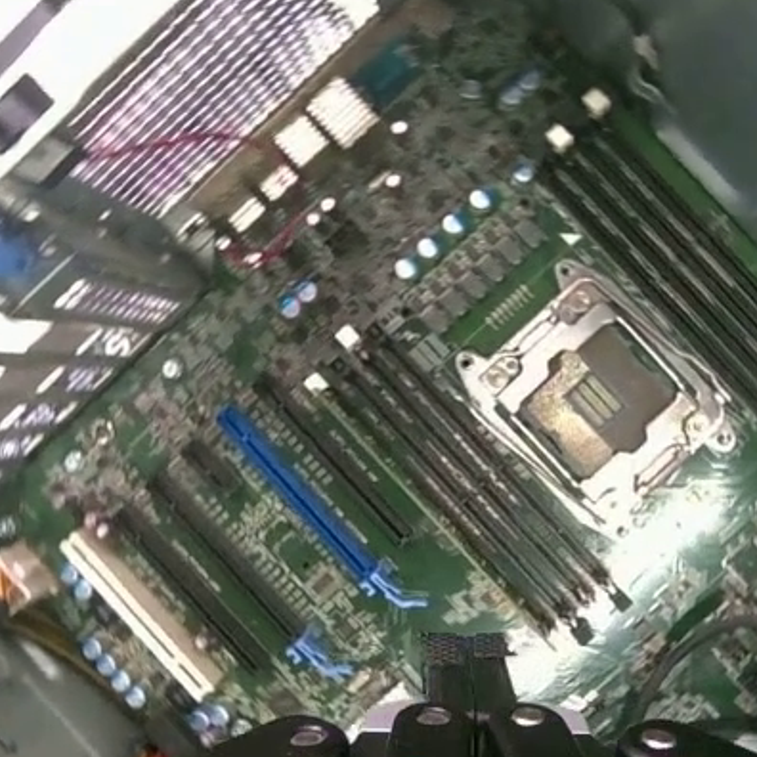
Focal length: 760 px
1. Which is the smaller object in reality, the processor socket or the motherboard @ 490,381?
The processor socket.
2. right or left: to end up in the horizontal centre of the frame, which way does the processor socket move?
Left.
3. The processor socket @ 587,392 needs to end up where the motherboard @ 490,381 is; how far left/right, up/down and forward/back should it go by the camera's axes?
4.0 centimetres to the left, then 0.5 centimetres up, then 0.1 centimetres back.
